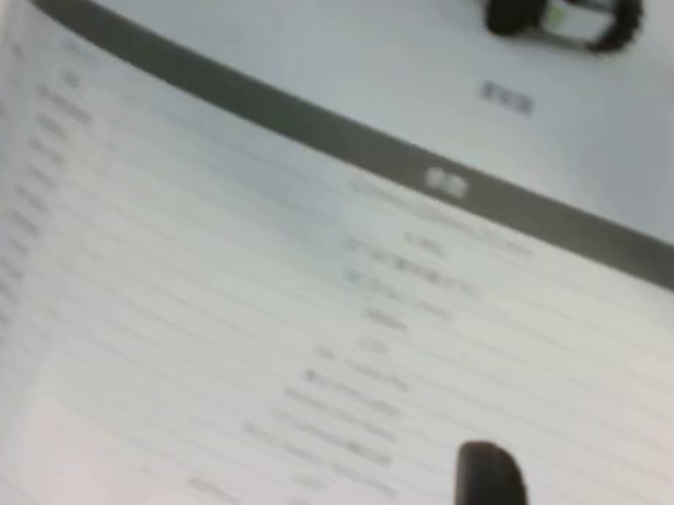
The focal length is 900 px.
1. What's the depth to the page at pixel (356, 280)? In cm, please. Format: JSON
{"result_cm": 16.4}
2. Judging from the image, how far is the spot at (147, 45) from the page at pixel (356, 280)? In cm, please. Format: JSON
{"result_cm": 6.0}
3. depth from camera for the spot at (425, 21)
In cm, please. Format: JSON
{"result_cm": 15.3}
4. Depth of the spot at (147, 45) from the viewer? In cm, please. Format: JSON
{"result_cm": 17.1}
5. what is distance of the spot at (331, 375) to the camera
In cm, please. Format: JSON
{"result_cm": 17.0}
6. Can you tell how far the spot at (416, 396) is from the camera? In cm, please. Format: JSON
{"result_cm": 16.7}
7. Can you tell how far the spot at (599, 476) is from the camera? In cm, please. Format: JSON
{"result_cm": 16.2}
